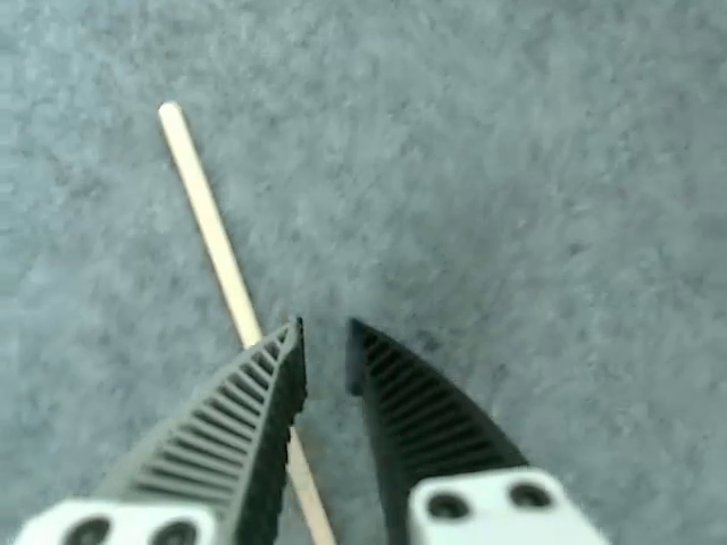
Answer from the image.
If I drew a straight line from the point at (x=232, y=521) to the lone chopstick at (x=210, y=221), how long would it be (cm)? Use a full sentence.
The distance separating the point at (x=232, y=521) and the lone chopstick at (x=210, y=221) is roughly 9.2 cm.
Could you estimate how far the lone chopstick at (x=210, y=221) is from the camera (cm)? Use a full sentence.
The distance between the lens and the lone chopstick at (x=210, y=221) is 14.6 cm.
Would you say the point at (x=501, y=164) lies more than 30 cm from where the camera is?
no
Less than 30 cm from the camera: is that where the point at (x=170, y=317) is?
yes
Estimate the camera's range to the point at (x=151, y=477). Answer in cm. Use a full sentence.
Looking through the camera, the point at (x=151, y=477) is about 8.1 cm away.
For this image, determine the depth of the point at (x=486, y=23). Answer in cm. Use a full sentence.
The distance between the lens and the point at (x=486, y=23) is 17.9 cm.
